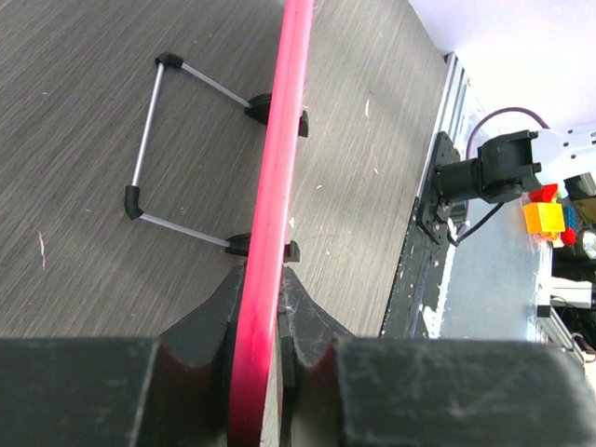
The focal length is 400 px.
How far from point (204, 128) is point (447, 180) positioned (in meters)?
0.428

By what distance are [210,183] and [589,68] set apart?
0.773 m

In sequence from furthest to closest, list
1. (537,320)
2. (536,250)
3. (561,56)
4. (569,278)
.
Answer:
1. (569,278)
2. (536,250)
3. (537,320)
4. (561,56)

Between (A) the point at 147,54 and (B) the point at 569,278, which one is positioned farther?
(B) the point at 569,278

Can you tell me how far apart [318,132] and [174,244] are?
9.36 inches

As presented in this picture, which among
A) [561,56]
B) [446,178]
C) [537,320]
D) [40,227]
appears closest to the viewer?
[40,227]

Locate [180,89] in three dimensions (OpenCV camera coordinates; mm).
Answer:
(-107, -121, 356)

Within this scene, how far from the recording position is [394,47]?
0.652 metres

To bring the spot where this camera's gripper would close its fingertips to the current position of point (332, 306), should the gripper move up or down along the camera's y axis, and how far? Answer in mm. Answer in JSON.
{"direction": "down", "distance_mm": 76}

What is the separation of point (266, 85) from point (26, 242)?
285 millimetres

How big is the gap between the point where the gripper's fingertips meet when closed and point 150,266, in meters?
0.195

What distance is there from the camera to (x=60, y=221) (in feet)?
0.887

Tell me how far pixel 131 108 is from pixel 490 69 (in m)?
0.754

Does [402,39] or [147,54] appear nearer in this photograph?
[147,54]

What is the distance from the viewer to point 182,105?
1.164 feet

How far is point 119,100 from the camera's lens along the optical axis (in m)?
0.314

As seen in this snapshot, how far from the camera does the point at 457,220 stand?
0.707 meters

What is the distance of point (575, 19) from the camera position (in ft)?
2.338

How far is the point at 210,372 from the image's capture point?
60 millimetres

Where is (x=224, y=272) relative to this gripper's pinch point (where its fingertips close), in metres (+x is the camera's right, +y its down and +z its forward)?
(-0.052, 0.026, 0.214)

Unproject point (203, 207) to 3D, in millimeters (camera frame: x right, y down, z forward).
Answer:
(-85, -15, 356)

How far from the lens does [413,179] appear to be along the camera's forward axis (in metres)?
0.634

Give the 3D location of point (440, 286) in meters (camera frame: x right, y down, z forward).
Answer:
(0.219, 0.097, 0.641)

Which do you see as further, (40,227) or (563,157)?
(563,157)

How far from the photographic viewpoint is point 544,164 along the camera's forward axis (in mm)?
545

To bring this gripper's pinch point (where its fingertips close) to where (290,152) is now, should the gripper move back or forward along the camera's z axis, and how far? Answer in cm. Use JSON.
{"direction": "back", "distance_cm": 5.9}

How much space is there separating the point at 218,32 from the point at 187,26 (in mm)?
36
